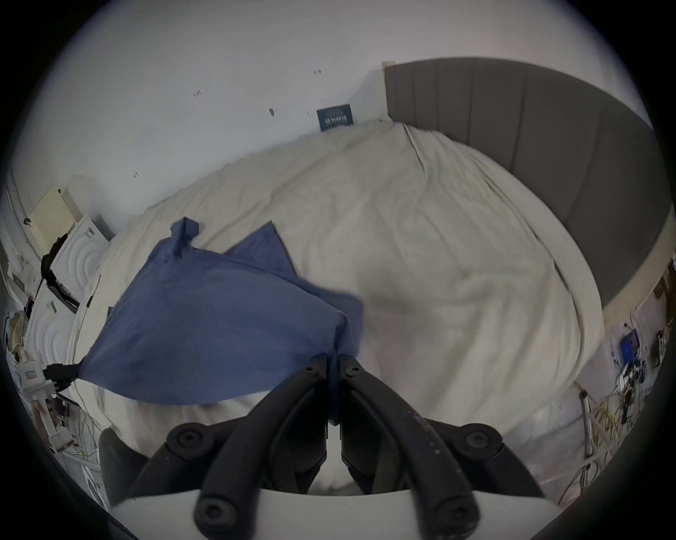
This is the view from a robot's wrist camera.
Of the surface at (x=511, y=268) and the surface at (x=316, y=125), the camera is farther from the surface at (x=316, y=125).
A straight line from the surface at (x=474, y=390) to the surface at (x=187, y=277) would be 468 mm long.
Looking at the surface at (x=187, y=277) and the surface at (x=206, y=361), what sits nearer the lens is the surface at (x=206, y=361).
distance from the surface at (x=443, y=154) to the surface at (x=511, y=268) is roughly 336 mm
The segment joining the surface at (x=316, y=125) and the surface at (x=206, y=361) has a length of 1114 mm.
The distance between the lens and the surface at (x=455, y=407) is 143 mm.
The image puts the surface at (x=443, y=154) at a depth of 394 mm.
